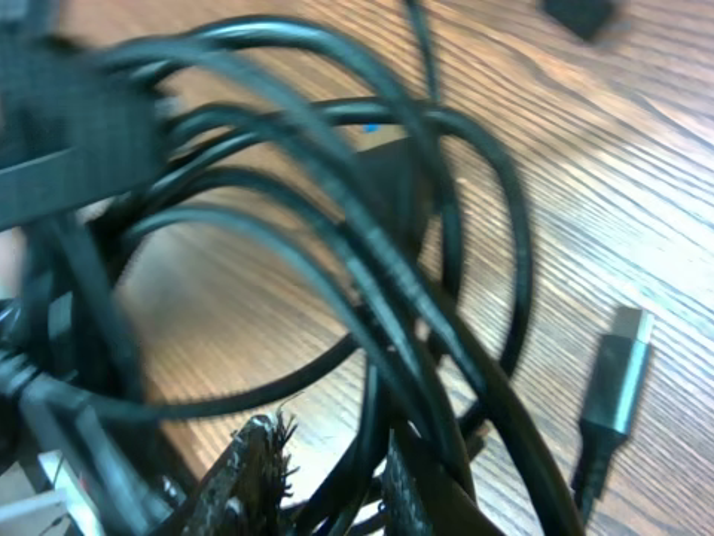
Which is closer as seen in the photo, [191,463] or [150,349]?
[191,463]

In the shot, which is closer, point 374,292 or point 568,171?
point 374,292

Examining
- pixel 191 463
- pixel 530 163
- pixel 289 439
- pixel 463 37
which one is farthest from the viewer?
pixel 191 463

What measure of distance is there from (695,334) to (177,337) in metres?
0.34

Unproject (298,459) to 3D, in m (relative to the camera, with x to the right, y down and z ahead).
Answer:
(-0.039, 0.128, 0.321)

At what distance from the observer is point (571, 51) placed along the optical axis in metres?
0.27

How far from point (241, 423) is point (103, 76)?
30.6 centimetres

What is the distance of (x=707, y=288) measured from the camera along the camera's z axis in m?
0.23

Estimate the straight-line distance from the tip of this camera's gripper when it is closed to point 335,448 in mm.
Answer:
229

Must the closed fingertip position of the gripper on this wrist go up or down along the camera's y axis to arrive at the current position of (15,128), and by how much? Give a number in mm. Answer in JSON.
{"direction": "up", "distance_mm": 56}

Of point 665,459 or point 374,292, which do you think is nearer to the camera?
point 374,292

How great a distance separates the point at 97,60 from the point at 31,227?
0.03m

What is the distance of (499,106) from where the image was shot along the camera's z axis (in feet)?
0.93

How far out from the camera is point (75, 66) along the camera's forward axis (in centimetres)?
7.2

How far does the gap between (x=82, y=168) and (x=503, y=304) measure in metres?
0.23

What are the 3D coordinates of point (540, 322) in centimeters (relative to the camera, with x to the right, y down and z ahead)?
(9.8, 2.9, 26.2)

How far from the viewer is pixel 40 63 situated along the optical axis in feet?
0.23

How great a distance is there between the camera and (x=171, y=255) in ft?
1.28

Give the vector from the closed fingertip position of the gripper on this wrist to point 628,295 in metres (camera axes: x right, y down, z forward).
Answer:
(0.139, -0.021, 0.150)

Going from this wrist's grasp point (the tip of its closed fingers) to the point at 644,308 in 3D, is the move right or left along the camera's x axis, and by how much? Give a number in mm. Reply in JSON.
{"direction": "right", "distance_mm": 145}

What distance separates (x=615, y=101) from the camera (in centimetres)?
25.5

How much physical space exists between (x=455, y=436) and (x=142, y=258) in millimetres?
378

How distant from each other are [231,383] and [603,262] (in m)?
0.26

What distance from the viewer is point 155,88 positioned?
0.08 m

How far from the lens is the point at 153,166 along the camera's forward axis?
8.2 cm

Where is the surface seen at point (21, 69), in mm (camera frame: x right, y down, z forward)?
(-50, -30, 69)

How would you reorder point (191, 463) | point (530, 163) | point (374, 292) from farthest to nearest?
point (191, 463)
point (530, 163)
point (374, 292)
